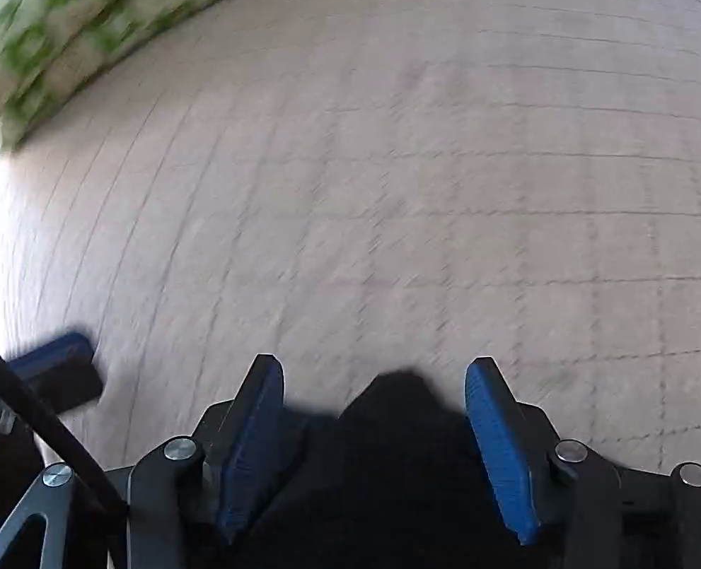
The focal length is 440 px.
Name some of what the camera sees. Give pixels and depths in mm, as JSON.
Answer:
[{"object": "black pants", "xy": [380, 514], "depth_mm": 150}]

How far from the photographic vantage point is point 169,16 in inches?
11.88

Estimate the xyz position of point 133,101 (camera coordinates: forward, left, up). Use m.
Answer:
(0.278, 0.166, 0.134)

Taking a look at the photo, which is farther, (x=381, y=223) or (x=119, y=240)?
(x=119, y=240)

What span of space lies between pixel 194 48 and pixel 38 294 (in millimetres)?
217

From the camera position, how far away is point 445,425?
0.527ft

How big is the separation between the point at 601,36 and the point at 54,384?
0.35 metres

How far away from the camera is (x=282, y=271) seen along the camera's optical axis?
0.657 feet

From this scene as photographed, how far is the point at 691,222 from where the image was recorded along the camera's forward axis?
0.17 meters

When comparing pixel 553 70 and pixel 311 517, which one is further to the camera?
pixel 553 70

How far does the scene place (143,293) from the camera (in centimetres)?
20.7

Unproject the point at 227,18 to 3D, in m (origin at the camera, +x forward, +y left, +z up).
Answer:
(0.301, 0.105, 0.217)

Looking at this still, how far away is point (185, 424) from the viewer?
17.8 centimetres

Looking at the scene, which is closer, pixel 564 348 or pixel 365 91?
pixel 564 348

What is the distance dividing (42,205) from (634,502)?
0.35 m

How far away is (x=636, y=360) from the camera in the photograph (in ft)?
0.51

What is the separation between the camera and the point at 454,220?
0.641 ft
